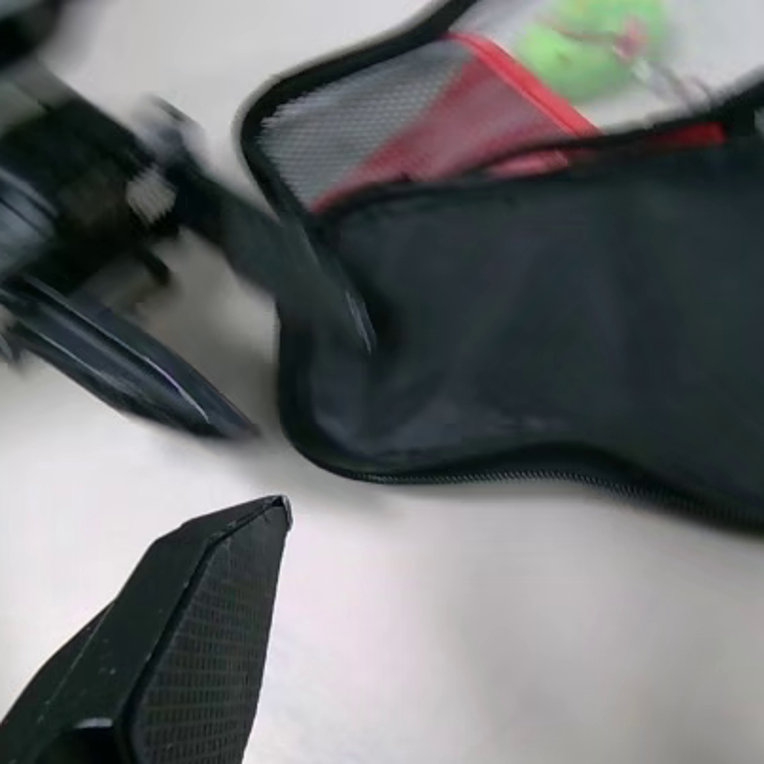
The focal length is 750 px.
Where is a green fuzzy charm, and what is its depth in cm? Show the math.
Location: (585, 48)
Edge pixels: (517, 51), (659, 51)
Size in pixels = 659 − 517 = 142 px
Real size ≈ 6.2 cm
Depth = focal length × real size ÷ size in pixels = 750 × 6.2 ÷ 142 = 32.7 cm
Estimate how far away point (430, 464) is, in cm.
22.2
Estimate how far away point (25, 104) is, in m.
0.20
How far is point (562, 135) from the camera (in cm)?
29.3
